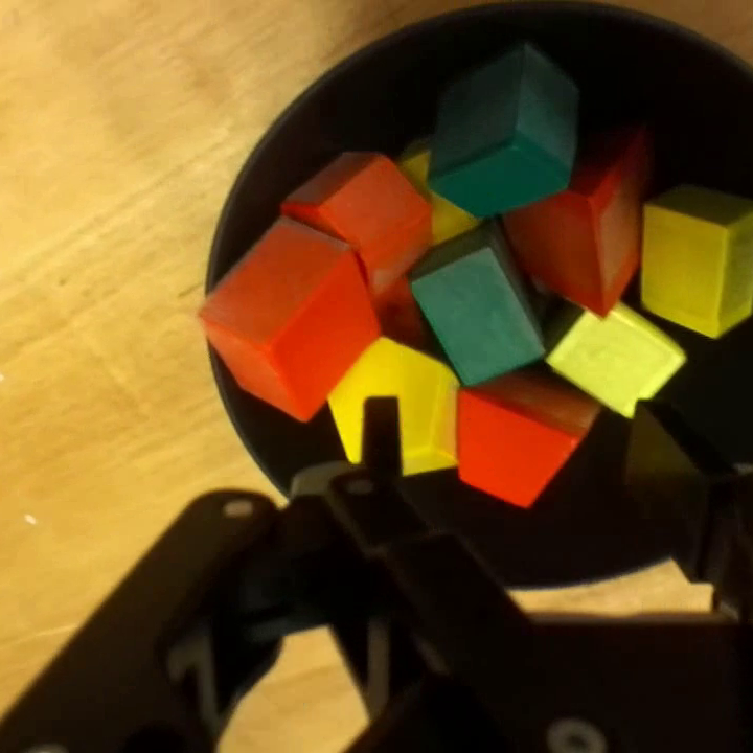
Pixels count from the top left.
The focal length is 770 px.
<question>What is the true 3D distance from the dark-green cube @ column 503, row 130 to the yellow cube @ column 701, row 263?
Options: 7 centimeters | 12 centimeters</question>
<answer>7 centimeters</answer>
<question>Find the distance between the orange-red cube @ column 518, row 445 and the camera.
Options: 24 centimeters | 50 centimeters</question>
<answer>24 centimeters</answer>
<question>how wide the dark-green cube @ column 503, row 130 is?
Options: 8 centimeters | 4 centimeters</question>
<answer>4 centimeters</answer>
<question>What's the minimum gripper opening that fits around the orange-red cube @ column 518, row 445? Answer in cm. Roughly is fine.</question>
<answer>4 centimeters</answer>
<question>please estimate depth for the dark-green cube @ column 503, row 130
Options: 5 centimeters | 36 centimeters | 10 centimeters | 19 centimeters</question>
<answer>19 centimeters</answer>
